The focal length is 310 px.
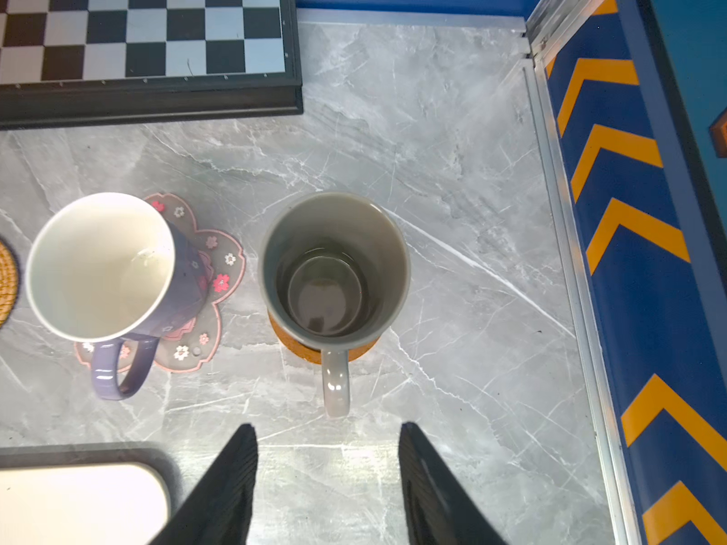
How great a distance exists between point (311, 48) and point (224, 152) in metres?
0.148

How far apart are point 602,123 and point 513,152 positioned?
0.352ft

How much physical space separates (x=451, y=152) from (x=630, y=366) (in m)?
0.269

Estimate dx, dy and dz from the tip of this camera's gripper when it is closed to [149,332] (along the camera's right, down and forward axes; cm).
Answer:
(-13.0, -1.0, 9.4)

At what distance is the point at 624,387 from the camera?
0.349 metres

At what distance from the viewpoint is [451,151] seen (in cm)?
32.9

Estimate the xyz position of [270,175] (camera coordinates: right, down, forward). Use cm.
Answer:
(-9.3, -8.9, 29.0)

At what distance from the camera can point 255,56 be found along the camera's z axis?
0.885 feet

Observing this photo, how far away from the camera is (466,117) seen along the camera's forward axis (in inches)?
13.39

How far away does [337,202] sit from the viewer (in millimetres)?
172

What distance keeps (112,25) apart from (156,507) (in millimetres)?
391

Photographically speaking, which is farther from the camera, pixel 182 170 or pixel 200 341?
pixel 182 170

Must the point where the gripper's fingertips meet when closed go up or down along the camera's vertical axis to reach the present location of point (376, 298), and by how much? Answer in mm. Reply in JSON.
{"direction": "up", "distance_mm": 31}

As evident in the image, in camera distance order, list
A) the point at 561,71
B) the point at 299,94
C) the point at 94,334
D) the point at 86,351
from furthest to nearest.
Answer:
the point at 561,71
the point at 299,94
the point at 86,351
the point at 94,334

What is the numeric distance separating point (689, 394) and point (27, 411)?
548 millimetres

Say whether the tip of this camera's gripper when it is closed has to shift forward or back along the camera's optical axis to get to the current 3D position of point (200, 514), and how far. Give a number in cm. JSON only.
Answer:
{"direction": "back", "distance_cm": 3.6}

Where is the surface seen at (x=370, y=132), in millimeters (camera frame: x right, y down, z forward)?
(5, -136, 317)

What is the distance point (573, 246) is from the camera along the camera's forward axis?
382 mm

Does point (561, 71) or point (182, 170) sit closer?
point (182, 170)

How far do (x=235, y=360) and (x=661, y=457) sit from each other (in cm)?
39.5

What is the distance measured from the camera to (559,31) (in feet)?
1.303

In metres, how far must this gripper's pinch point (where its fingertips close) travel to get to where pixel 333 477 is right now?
0.191

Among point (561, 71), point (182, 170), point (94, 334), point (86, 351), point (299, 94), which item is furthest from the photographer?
point (561, 71)

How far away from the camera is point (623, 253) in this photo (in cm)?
34.5

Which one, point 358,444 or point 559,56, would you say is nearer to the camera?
point 358,444

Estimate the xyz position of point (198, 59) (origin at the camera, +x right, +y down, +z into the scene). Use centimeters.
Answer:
(-15.1, -18.3, 25.9)

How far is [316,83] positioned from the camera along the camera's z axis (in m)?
0.318
